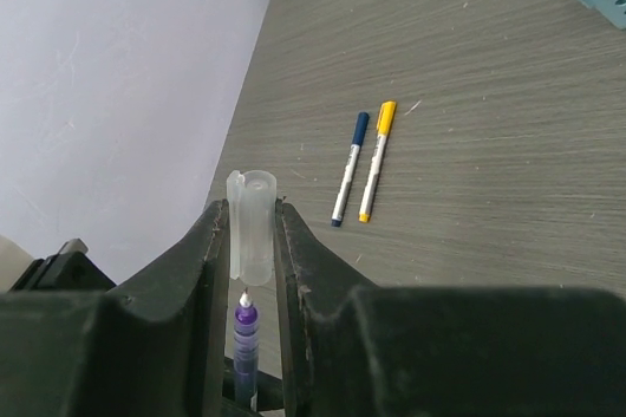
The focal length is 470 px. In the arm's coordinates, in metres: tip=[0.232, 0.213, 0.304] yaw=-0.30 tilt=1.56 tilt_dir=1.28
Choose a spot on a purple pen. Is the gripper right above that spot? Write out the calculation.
Purple pen: at (247, 318)
Going straight down, the gripper lands at: (623, 361)
Offset right in the picture ≈ -0.028 m
Offset up in the picture ≈ -0.023 m, after correcting for the viewing angle (in raw pixels, the point is above the landing spot)
Picture right, in the arm's axes = (cos(yaw), sin(yaw)) = (cos(-0.30), sin(-0.30)) = (0.955, -0.296)
Picture up, in the arm's axes = (-sin(yaw), cos(yaw)) = (0.296, 0.955)
Move = offset right * picture right + offset up * picture up = -0.028 * (0.955, -0.296) + (-0.023) * (0.296, 0.955) = (-0.034, -0.014) m
Goal = tip + move = (0.232, 0.213) + (-0.034, -0.014) = (0.198, 0.199) m
Length of the move = sqrt((-0.034)^2 + (-0.014)^2) = 0.037 m
Lined up (within 0.02 m)? 0.037 >= 0.02, so no
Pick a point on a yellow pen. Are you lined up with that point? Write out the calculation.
Yellow pen: at (389, 106)
Going straight down, the gripper lands at: (623, 361)
Offset right in the picture ≈ -0.103 m
Offset up in the picture ≈ 0.290 m
Picture right, in the arm's axes = (cos(yaw), sin(yaw)) = (cos(-0.30), sin(-0.30)) = (0.955, -0.296)
Picture up, in the arm's axes = (-sin(yaw), cos(yaw)) = (0.296, 0.955)
Move = offset right * picture right + offset up * picture up = -0.103 * (0.955, -0.296) + 0.290 * (0.296, 0.955) = (-0.013, 0.307) m
Goal = tip + move = (0.232, 0.213) + (-0.013, 0.307) = (0.219, 0.520) m
Length of the move = sqrt((-0.013)^2 + 0.307^2) = 0.307 m
Lined up (within 0.02 m)? 0.307 >= 0.02, so no
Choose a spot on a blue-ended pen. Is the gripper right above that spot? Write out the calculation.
Blue-ended pen: at (363, 118)
Going straight down, the gripper lands at: (623, 361)
Offset right in the picture ≈ -0.141 m
Offset up in the picture ≈ 0.302 m
Picture right, in the arm's axes = (cos(yaw), sin(yaw)) = (cos(-0.30), sin(-0.30)) = (0.955, -0.296)
Picture up, in the arm's axes = (-sin(yaw), cos(yaw)) = (0.296, 0.955)
Move = offset right * picture right + offset up * picture up = -0.141 * (0.955, -0.296) + 0.302 * (0.296, 0.955) = (-0.045, 0.330) m
Goal = tip + move = (0.232, 0.213) + (-0.045, 0.330) = (0.187, 0.543) m
Length of the move = sqrt((-0.045)^2 + 0.330^2) = 0.333 m
Lined up (within 0.02 m)? 0.333 >= 0.02, so no
